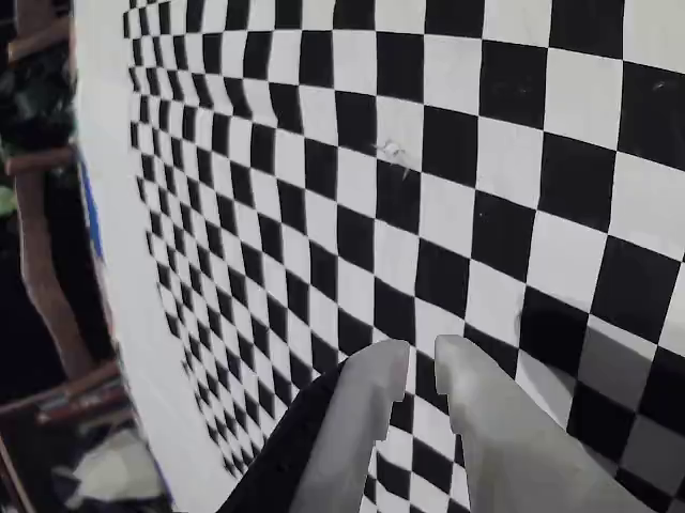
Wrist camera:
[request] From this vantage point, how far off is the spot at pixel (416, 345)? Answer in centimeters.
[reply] The spot at pixel (416, 345) sits about 18.8 centimeters away.
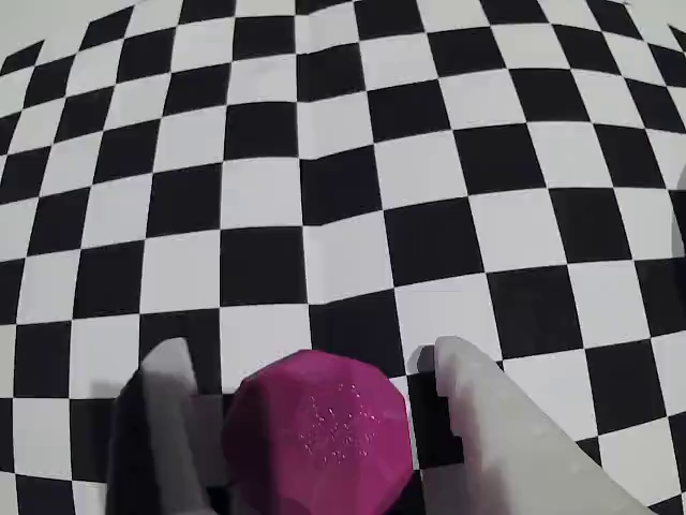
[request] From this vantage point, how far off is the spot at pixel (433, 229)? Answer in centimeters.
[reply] The spot at pixel (433, 229) sits about 13.5 centimeters away.
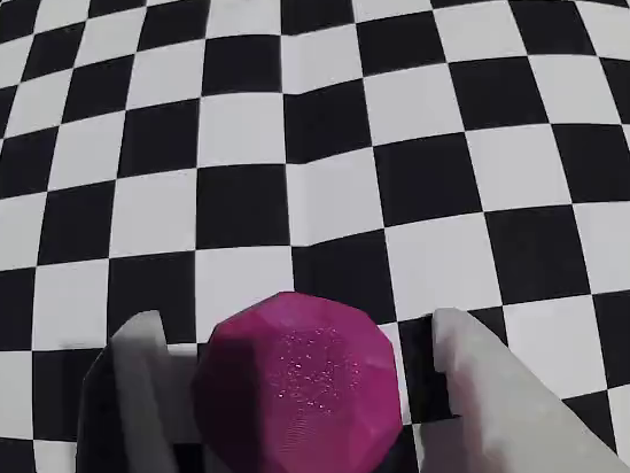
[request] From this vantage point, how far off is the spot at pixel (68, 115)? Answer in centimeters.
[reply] The spot at pixel (68, 115) sits about 15.1 centimeters away.
